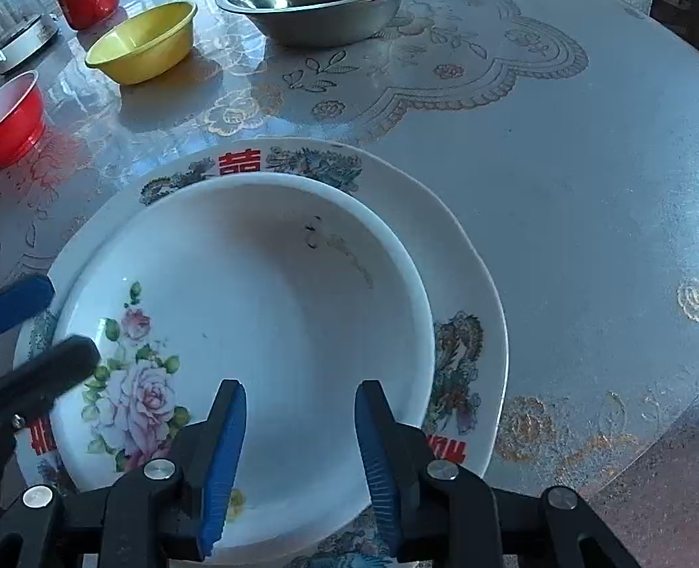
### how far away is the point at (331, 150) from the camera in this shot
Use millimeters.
Somewhere near 173mm.

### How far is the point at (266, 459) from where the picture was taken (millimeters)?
Its depth is about 138mm.

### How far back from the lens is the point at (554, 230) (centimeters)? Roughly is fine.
Roughly 19cm from the viewpoint.

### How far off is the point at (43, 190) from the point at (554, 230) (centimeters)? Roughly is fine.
Somewhere around 36cm.

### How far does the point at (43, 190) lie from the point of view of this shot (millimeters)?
The camera is 256mm from the point at (43, 190).

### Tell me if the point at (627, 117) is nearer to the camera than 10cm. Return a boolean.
False

